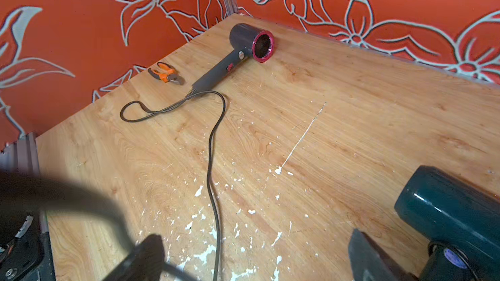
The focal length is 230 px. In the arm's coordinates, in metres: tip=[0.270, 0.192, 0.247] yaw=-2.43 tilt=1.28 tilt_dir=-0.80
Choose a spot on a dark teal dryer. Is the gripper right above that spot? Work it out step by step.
Dark teal dryer: at (473, 227)
Spot straight below the gripper: below the picture
Gap right in the picture ≈ 0.184 m
Gap up in the picture ≈ 0.059 m
Picture right, in the arm's axes = (cos(yaw), sin(yaw)) = (cos(-2.43), sin(-2.43)) = (-0.757, -0.653)
Picture up, in the arm's axes = (-sin(yaw), cos(yaw)) = (0.653, -0.757)
Move = gap right * picture right + gap up * picture up = 0.184 * (-0.757, -0.653) + 0.059 * (0.653, -0.757) = (-0.101, -0.165) m
New position = tip + move = (0.270, 0.192) + (-0.101, -0.165) = (0.169, 0.027) m
Distance to move = sqrt((-0.101)^2 + (-0.165)^2) = 0.193 m
Lined up (within 0.02 m)? 0.193 >= 0.02, so no
